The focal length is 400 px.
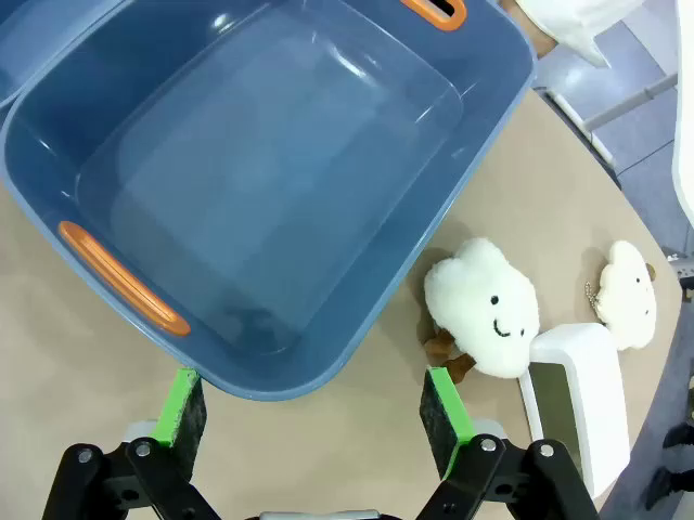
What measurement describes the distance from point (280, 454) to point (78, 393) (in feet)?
0.545

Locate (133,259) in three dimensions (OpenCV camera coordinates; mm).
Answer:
(-152, -9, 263)

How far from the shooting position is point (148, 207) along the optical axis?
0.250 m

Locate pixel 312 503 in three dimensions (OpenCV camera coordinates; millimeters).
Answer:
(-19, 156, 236)

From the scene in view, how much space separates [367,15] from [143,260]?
0.296 m

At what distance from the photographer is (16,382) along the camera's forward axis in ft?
0.826

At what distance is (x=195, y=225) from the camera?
0.839 feet

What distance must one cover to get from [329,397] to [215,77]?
0.866ft

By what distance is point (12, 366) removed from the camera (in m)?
0.254

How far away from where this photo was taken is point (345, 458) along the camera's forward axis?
24.1cm

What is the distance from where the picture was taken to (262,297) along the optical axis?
27.6 cm

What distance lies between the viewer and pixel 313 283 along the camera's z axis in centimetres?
28.2

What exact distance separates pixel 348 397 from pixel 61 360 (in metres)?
0.228

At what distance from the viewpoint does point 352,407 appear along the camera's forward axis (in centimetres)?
24.8

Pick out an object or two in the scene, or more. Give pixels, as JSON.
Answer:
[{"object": "smiling plush toy", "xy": [484, 310]}, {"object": "smaller plush toy", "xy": [628, 293]}]
